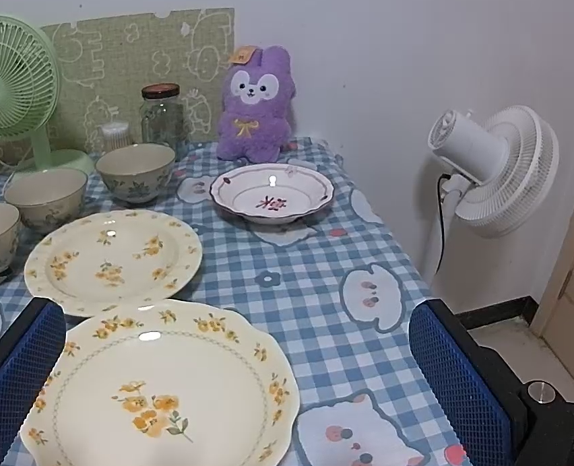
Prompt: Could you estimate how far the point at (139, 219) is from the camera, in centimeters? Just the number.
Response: 50.8

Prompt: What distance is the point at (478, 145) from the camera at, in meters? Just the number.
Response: 0.736

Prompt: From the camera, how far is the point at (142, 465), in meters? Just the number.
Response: 0.254

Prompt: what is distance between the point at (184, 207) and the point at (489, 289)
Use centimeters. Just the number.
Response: 109.4

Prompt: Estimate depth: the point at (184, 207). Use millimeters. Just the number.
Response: 599

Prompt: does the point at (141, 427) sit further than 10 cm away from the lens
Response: yep

